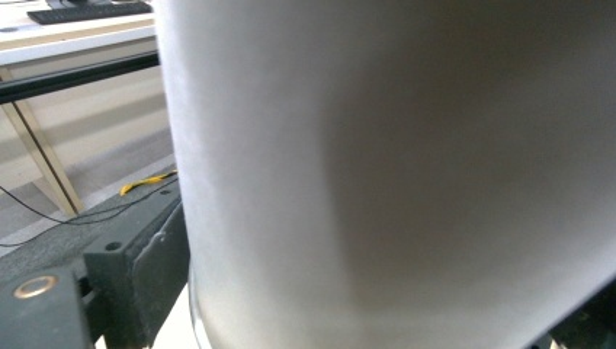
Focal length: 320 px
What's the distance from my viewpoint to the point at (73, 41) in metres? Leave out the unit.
1.057
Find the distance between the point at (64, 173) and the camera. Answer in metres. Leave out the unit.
1.297
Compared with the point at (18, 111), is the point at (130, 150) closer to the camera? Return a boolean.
false
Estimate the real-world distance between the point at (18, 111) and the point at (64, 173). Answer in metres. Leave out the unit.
0.312
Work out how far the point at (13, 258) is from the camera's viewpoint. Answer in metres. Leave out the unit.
1.199
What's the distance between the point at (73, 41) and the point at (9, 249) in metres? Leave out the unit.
0.841
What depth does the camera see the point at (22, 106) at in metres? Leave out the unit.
1.086
